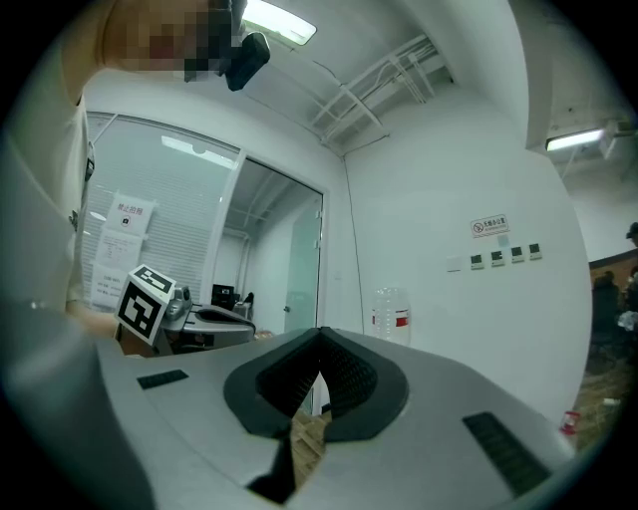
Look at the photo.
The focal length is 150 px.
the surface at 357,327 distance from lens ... 128.7 cm.
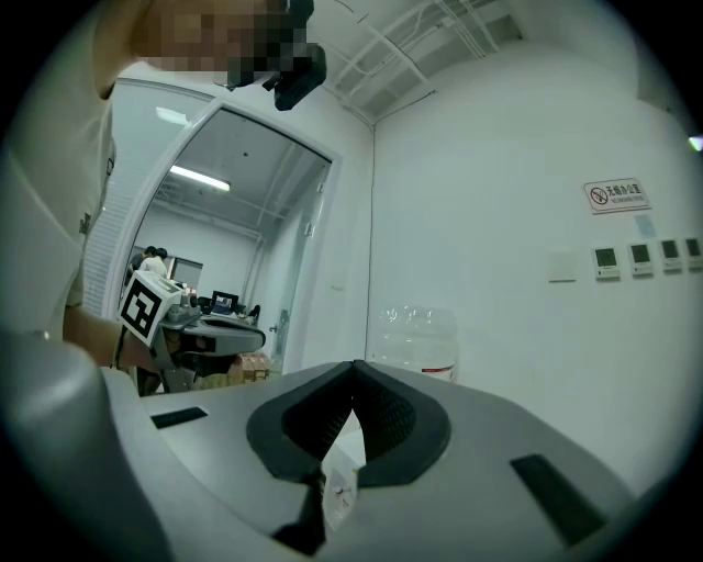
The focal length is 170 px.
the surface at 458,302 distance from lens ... 52.3 cm.
